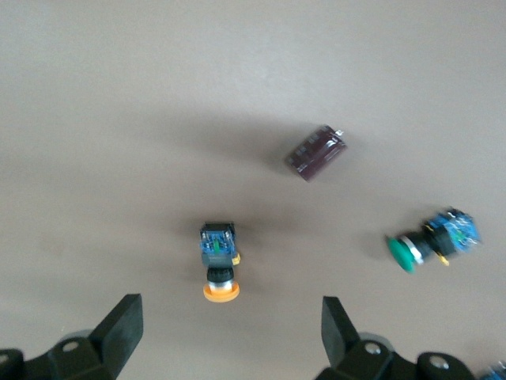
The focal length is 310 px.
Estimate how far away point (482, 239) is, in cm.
32.8
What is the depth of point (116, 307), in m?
0.133
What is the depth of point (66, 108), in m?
0.313
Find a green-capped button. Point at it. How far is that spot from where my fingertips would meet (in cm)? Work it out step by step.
Where the fingertips would meet: at (234, 302), depth ≈ 16.4 cm
Green-capped button: at (430, 241), depth ≈ 30.9 cm
Forward = object depth − fingertip depth = 30.9 − 16.4 = 14.5 cm
Right of the fingertips ≈ 18.9 cm
Down from the fingertips ≈ -0.8 cm
Distance = √(forward² + right² + down²) = √(14.5² + 18.9² + (-0.8)²) = 23.8 cm
